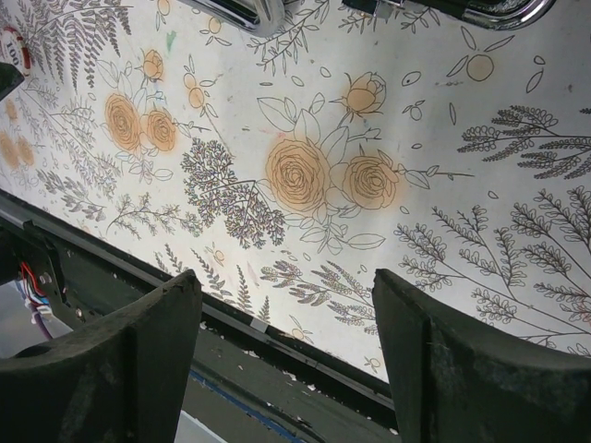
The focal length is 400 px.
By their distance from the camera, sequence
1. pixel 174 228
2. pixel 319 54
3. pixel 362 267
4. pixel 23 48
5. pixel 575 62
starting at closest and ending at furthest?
pixel 575 62, pixel 319 54, pixel 362 267, pixel 174 228, pixel 23 48

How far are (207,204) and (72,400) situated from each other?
204mm

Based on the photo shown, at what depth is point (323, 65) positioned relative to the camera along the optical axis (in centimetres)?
18.1

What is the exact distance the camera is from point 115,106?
0.277 metres

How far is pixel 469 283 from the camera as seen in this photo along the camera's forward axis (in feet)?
0.583

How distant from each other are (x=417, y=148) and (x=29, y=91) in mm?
338

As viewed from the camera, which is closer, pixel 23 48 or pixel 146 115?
pixel 146 115

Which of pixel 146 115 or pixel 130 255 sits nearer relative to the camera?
pixel 146 115

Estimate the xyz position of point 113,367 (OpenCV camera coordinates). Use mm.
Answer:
(-34, 27, 73)

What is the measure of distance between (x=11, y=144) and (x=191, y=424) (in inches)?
13.03

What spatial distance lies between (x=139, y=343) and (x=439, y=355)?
6.4cm

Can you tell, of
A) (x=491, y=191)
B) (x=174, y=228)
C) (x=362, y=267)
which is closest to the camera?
(x=491, y=191)

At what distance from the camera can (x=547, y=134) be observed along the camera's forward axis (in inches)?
5.61

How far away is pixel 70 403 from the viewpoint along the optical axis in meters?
0.059

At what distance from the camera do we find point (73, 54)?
0.284 m

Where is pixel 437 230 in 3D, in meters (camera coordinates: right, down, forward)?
(0.063, 0.004, 0.177)

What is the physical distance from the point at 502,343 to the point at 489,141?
0.329ft

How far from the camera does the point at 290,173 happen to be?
21.3 centimetres

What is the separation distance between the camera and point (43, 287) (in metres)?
0.459

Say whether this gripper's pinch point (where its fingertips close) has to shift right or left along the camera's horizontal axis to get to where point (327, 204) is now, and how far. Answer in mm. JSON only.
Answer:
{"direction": "right", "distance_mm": 20}

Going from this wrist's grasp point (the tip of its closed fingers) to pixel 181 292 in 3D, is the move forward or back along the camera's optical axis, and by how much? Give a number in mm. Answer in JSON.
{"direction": "back", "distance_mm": 30}

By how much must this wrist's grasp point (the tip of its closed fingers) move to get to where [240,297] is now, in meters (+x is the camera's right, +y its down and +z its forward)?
(-0.035, 0.032, 0.124)

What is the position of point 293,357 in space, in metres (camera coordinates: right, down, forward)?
(-0.002, 0.092, 0.269)

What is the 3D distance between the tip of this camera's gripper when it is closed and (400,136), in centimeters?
7.8

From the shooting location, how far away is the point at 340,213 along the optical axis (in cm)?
20.4

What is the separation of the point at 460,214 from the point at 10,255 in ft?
1.619

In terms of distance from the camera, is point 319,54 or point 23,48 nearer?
point 319,54
